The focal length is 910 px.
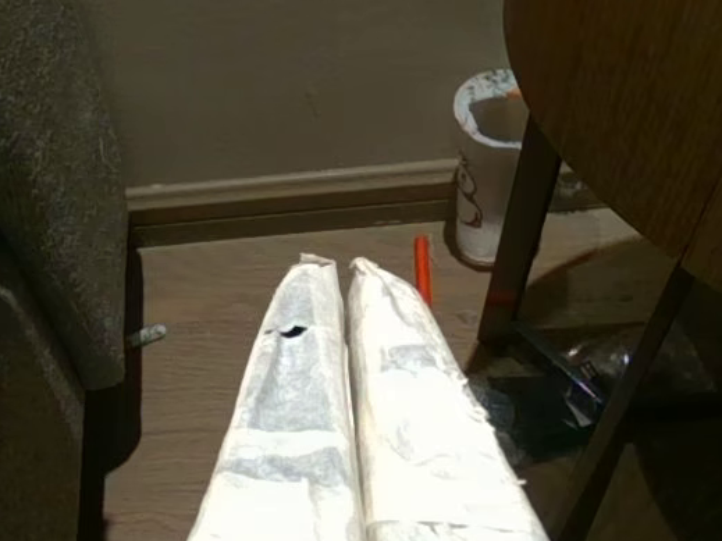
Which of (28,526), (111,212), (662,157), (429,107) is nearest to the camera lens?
(662,157)

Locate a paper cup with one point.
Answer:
[488,164]

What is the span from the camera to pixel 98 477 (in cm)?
80.5

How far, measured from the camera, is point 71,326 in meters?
0.631

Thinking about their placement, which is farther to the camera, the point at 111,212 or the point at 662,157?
the point at 111,212

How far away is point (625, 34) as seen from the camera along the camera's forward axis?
353mm

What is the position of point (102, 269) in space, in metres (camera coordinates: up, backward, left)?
(0.001, -0.691, 0.204)

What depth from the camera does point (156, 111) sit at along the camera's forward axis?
84.1cm

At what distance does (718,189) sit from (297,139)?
590 mm

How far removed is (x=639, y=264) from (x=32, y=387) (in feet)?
2.157

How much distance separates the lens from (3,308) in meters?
0.527

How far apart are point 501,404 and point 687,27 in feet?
1.854

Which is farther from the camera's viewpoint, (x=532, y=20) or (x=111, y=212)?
(x=111, y=212)

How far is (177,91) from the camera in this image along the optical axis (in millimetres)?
827

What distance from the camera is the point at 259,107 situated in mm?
856

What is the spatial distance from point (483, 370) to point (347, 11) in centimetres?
35.3

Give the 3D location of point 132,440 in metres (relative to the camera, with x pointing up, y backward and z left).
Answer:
(-0.161, -0.829, 0.218)

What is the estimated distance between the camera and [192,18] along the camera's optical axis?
0.768 m
